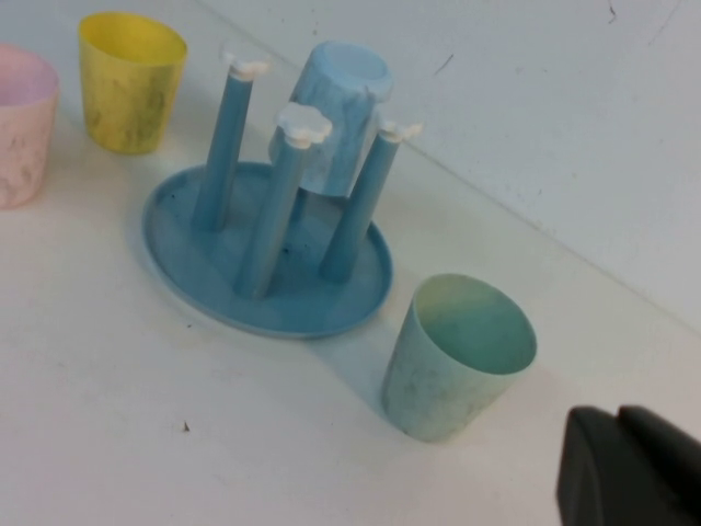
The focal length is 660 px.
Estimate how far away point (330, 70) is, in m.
0.425
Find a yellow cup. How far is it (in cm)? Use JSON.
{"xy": [117, 41], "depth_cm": 51.6}
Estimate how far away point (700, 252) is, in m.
0.574
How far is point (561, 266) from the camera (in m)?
0.615
